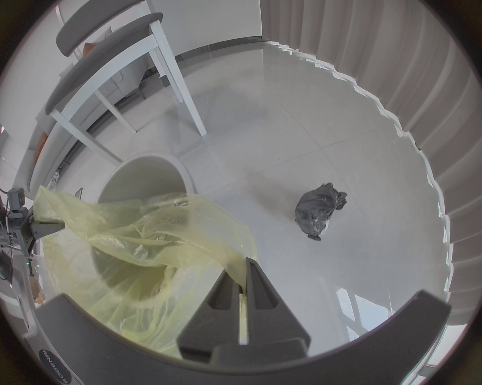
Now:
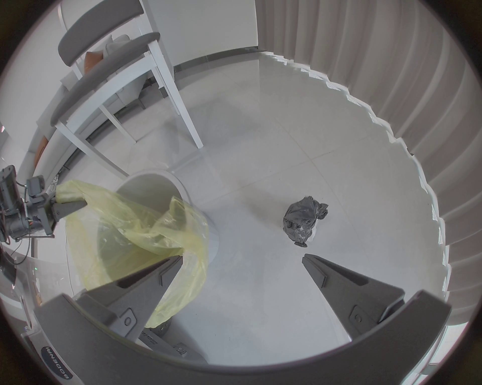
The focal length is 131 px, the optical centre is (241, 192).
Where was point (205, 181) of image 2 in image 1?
[209, 169]
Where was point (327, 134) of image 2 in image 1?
[337, 124]
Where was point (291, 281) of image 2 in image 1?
[301, 276]
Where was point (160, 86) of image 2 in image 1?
[161, 74]
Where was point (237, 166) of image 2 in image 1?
[244, 154]
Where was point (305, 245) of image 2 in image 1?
[319, 238]
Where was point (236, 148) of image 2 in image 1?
[242, 135]
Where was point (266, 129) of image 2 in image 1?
[273, 116]
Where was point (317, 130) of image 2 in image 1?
[326, 119]
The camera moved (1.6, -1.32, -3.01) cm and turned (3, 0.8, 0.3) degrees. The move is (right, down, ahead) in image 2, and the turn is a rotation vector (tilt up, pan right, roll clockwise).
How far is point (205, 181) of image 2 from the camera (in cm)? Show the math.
Match in image 1: (209, 169)
Lens distortion: small
Corrected for the turn = (209, 169) rotated by (-3, -0.8, -0.3) degrees = (207, 176)
Shift in y = 176 − 181 = -5 px, too small to triangulate
Depth ≈ 47.0 cm
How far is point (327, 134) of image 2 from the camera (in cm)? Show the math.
Match in image 1: (337, 124)
Lens distortion: too large to triangulate
Depth ≈ 50.5 cm
